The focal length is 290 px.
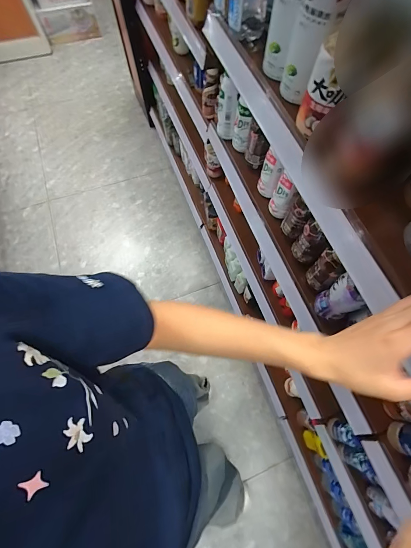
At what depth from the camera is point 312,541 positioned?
1.159 m

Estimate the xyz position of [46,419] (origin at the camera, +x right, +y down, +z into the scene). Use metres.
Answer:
(-0.107, 0.098, 0.215)

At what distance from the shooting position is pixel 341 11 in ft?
1.150

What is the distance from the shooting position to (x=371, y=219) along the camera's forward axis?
0.471 m

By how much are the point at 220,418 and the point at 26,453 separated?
4.194 ft

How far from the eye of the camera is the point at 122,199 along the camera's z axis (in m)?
1.877

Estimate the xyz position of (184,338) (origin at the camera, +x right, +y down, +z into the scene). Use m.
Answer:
(-0.024, 0.076, 0.361)

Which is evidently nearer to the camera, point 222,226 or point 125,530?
point 125,530

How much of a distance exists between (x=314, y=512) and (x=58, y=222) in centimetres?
195.0

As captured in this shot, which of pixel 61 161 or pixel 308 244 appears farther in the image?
pixel 61 161

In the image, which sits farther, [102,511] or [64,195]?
[64,195]

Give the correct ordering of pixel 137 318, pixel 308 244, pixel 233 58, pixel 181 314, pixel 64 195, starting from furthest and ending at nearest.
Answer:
1. pixel 64 195
2. pixel 233 58
3. pixel 308 244
4. pixel 181 314
5. pixel 137 318

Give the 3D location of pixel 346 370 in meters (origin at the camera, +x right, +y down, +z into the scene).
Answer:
(0.137, 0.092, 0.278)

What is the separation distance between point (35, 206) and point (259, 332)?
6.561 ft

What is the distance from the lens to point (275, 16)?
43.0 cm

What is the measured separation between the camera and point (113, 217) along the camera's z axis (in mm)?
1786

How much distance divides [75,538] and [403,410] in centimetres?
55.2

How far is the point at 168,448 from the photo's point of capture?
1.300 ft

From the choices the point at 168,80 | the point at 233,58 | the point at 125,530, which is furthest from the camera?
the point at 168,80

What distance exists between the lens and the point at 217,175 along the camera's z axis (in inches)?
48.27

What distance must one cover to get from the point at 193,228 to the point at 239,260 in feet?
1.776

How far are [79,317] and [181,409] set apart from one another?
0.854ft

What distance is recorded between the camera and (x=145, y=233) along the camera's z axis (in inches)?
70.40
